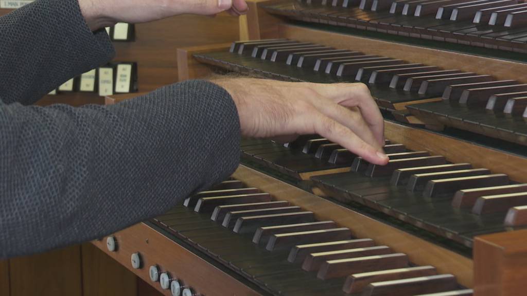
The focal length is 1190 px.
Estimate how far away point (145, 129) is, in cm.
95.4
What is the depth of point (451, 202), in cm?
104.8
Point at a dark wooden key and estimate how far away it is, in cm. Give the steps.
Pixel: (385, 276)
Endpoints: (344, 284), (435, 267)
Span in pixels = √((435 - 344)² + (284 - 267)²) = 93 px
Physical span ≈ 7.9 cm
Depth = focal length × physical span / span in pixels = 1190 × 7.9 / 93 = 101.1 cm
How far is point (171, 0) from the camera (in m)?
1.230
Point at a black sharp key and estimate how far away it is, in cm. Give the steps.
Pixel: (409, 171)
Endpoints: (392, 178), (469, 163)
Span in pixels = √((469 - 392)² + (178 - 163)²) = 78 px
Physical span ≈ 7.3 cm
Depth = focal length × physical span / span in pixels = 1190 × 7.3 / 78 = 111.4 cm
